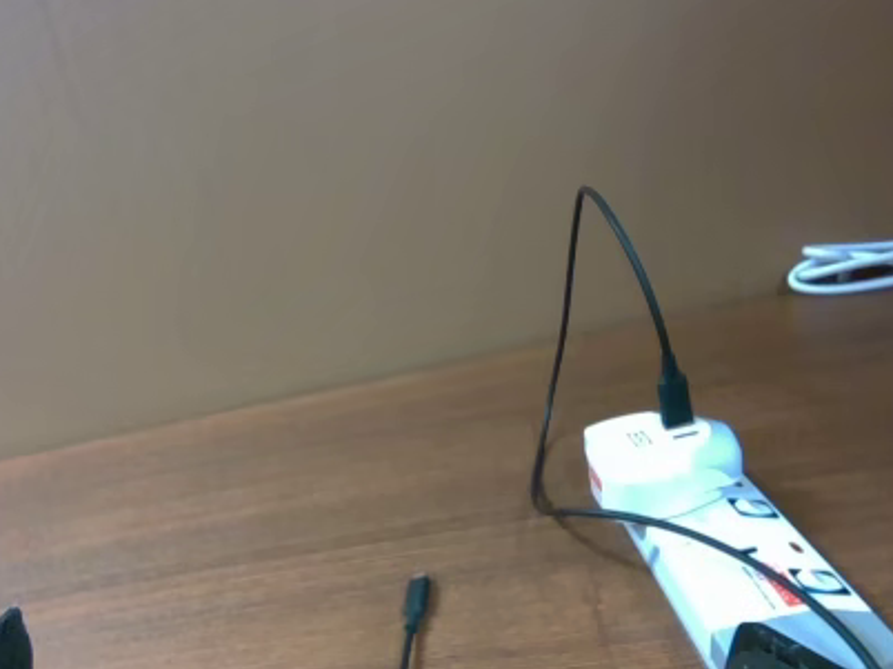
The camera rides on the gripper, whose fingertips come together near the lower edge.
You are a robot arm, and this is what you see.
Q: How far away is the white adapter from the hand's fingertips? Use a full sentence.
A: Distance from the claw tips to the white adapter is estimated at 0.272 meters.
